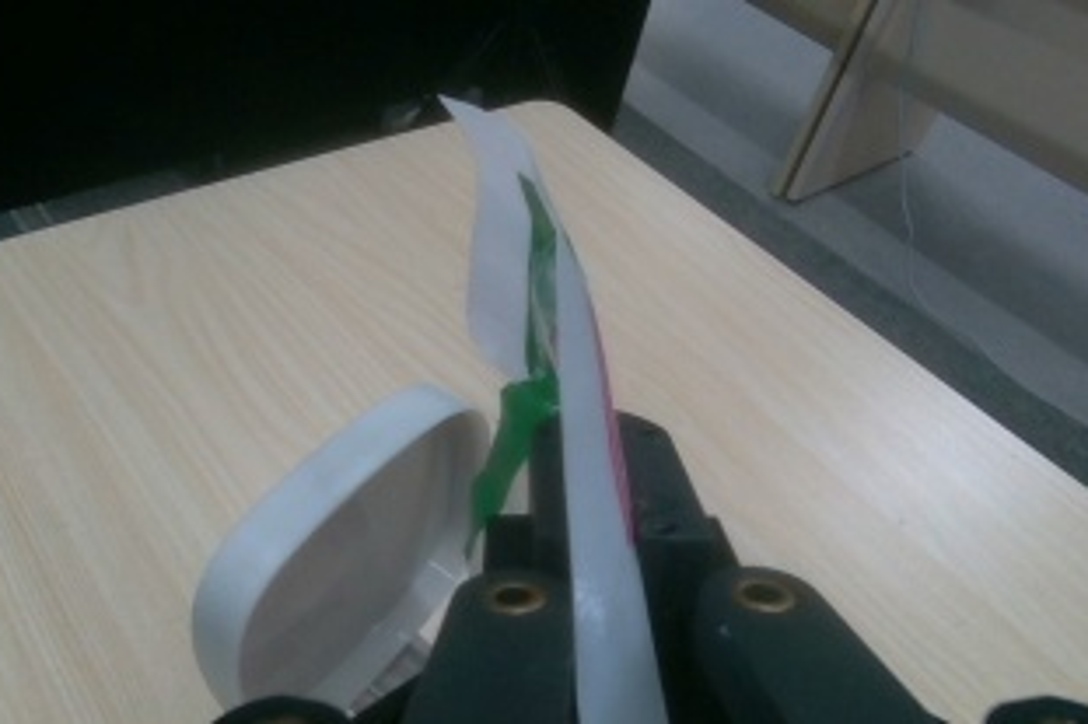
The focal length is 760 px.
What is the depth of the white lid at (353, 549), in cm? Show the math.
True size ≈ 7.1 cm
Endpoints: (218, 697), (478, 414)
Apparent size = √((478 - 218)² + (697 - 414)²) = 384 px
Depth = focal length · true size / apparent size = 760 · 7.1 / 384 = 14.1 cm
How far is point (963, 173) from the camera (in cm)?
197.2
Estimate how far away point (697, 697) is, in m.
0.07
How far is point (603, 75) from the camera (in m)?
1.30
